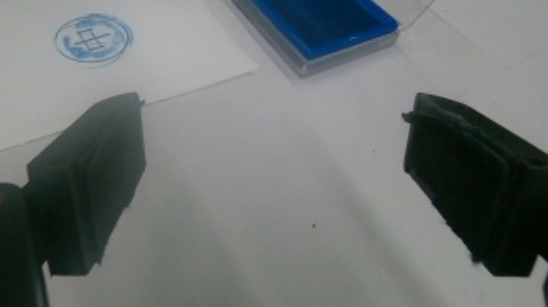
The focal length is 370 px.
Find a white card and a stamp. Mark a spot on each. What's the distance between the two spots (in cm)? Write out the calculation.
White card: pixel (41, 54), depth ≈ 19.2 cm
Stamp: pixel (93, 39), depth ≈ 20.6 cm
Difference across the image ≈ 2.4 cm
Depth difference = 20.6 - 19.2 = 1.4 cm
Distance = √(difference across the image² + depth difference²) = √(2.4² + 1.4²) = 2.8 cm
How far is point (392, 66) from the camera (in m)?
0.243
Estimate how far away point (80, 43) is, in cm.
20.2
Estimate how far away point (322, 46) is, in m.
0.219
